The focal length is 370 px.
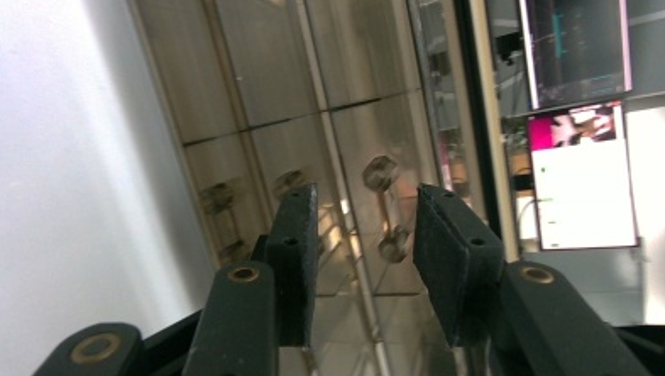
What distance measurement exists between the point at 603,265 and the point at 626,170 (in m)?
0.901

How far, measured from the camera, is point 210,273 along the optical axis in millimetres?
165

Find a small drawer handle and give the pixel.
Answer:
(384, 210)

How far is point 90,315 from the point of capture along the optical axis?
0.117m

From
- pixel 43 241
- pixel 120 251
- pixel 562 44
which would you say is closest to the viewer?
pixel 43 241

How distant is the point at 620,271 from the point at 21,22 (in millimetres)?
3074

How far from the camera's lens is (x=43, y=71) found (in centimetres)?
11.4

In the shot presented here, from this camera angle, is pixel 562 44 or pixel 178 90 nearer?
pixel 178 90

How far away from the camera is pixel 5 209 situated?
10.1 cm

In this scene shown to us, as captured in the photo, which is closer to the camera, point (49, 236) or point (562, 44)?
point (49, 236)

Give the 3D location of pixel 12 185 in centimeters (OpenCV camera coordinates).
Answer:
(-8.9, -0.1, 10.3)

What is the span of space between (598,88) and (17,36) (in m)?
2.188

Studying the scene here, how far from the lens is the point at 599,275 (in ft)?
7.894

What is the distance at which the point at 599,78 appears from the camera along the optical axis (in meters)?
1.735

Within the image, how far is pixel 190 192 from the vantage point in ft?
0.512

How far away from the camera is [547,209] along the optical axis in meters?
2.008

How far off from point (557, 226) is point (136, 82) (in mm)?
2307

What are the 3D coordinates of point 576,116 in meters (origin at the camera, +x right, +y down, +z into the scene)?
(1.229, -0.363, 1.828)
